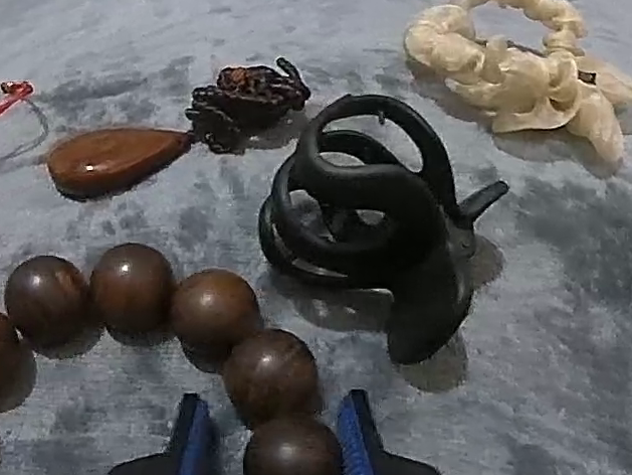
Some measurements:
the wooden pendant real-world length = 0.041 m.
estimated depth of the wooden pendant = 0.165 m.
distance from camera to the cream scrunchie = 0.164 m.
